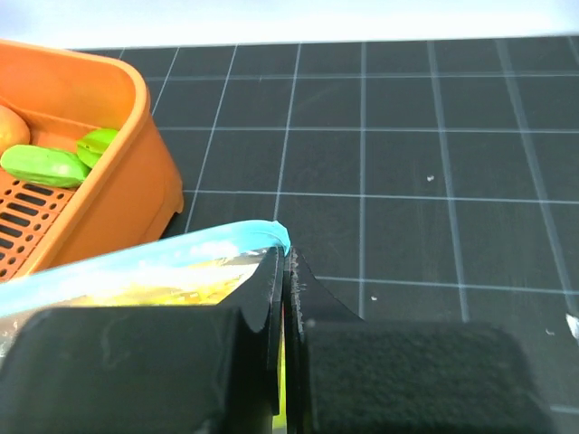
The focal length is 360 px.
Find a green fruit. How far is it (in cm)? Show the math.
Pixel: (52, 167)
Endpoints: (41, 183), (47, 148)
Apparent size = √((47 - 41)² + (183 - 148)²) = 36 px
Physical size ≈ 4.5 cm
Distance from the camera = focal length × physical size / apparent size = 360 × 4.5 / 36 = 45.0 cm
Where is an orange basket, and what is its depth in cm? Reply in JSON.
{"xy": [69, 94], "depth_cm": 41.6}
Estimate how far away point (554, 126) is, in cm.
46.1
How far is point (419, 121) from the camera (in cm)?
48.5
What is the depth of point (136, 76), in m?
0.327
